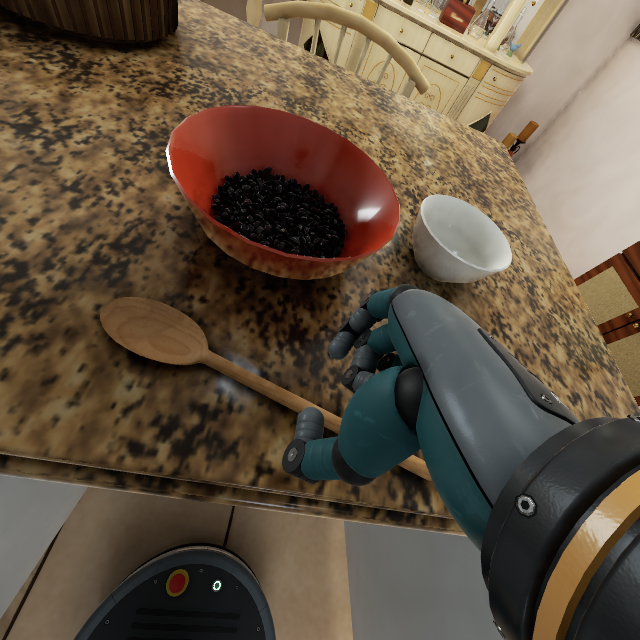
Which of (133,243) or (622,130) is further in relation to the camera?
(622,130)

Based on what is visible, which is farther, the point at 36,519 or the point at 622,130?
the point at 622,130

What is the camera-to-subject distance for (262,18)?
243.5cm

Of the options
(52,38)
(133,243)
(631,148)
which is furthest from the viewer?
(631,148)

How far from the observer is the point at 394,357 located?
180 millimetres

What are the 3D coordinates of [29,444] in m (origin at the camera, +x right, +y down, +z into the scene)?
(-0.178, 0.076, 0.174)

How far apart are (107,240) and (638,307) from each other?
82.58 inches

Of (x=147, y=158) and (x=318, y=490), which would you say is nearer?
(x=318, y=490)

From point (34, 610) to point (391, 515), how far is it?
3.532 ft

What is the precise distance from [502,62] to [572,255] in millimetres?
1550

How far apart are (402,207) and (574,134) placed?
10.925 ft

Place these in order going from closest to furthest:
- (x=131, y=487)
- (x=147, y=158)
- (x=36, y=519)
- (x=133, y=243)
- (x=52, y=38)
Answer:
(x=131, y=487) < (x=133, y=243) < (x=147, y=158) < (x=52, y=38) < (x=36, y=519)

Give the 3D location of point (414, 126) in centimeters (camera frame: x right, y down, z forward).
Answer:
(21.3, -43.6, 63.8)

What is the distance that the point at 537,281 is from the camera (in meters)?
0.461

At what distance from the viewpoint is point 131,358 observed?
0.216 m

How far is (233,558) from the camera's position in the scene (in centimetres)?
72.3

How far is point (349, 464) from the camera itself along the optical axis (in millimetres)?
113

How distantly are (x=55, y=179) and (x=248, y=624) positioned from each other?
3.056ft

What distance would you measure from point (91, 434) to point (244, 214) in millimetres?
223

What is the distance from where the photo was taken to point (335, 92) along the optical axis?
1.959ft

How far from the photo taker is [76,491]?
2.355 feet

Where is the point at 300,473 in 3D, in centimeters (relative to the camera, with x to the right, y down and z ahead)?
(-0.9, 7.5, 13.8)

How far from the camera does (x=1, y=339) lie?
19.7 centimetres
